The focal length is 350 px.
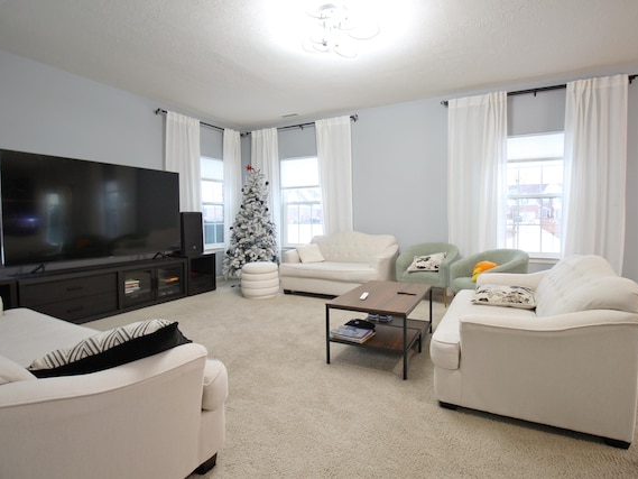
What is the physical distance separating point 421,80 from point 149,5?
10.1ft

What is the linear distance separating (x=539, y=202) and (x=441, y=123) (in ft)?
5.64

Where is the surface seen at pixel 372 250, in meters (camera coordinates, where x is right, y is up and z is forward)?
(0.83, -0.17, 5.33)

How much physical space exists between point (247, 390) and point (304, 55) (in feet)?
10.7

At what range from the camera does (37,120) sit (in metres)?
3.87

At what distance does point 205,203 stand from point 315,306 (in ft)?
9.70

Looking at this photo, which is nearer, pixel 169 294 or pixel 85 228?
pixel 85 228

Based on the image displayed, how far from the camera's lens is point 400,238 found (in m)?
5.43

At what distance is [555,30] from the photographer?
317 centimetres

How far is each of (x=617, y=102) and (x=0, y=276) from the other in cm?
690

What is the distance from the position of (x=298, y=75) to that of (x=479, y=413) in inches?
154

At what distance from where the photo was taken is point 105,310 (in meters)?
3.98

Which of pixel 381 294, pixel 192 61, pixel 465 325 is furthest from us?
pixel 192 61

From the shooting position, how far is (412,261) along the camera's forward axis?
16.1ft

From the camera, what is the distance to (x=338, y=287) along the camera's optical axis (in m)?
4.78

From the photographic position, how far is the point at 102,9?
2.85 m

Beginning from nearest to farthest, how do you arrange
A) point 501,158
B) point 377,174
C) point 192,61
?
point 192,61 → point 501,158 → point 377,174

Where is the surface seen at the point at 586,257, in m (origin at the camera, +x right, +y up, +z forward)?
(1.89, -0.13, 2.41)

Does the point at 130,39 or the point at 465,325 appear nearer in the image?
the point at 465,325

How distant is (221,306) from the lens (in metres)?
4.47

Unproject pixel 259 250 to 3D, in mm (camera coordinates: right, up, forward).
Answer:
(-970, -184, 5684)

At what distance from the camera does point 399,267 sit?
4737mm
